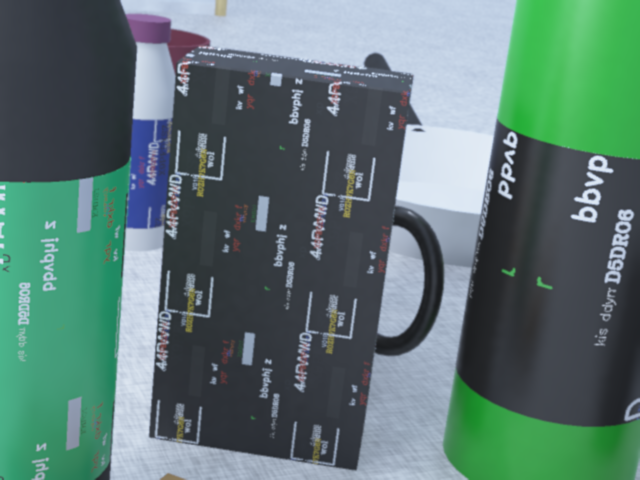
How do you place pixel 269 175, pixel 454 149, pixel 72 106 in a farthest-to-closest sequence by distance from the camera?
pixel 454 149 > pixel 269 175 > pixel 72 106

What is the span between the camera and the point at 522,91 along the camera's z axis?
1.503 feet

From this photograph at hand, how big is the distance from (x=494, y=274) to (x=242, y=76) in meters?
0.132

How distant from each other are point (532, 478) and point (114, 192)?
8.99 inches

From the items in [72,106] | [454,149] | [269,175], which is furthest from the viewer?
[454,149]

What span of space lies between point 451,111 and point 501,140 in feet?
2.594

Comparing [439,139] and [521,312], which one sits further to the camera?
[439,139]

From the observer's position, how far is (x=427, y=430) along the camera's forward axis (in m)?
0.546

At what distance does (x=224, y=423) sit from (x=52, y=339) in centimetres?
15.3

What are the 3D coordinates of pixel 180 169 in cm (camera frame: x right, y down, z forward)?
(-5.7, -2.9, 46.8)

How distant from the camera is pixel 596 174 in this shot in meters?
0.445

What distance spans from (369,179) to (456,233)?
0.300 m

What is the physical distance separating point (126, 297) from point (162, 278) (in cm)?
18.0

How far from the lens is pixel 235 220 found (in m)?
0.472

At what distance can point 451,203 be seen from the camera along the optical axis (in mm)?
901

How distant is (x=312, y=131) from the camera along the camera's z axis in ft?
1.500

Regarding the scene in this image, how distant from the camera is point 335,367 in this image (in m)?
0.488

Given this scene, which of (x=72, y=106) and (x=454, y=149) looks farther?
(x=454, y=149)

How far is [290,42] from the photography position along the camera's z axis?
5.151 feet

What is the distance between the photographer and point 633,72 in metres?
0.431

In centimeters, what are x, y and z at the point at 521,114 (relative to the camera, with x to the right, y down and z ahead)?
(8.0, -5.0, 46.0)

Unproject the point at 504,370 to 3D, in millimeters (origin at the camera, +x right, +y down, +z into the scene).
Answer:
(77, 54, 483)
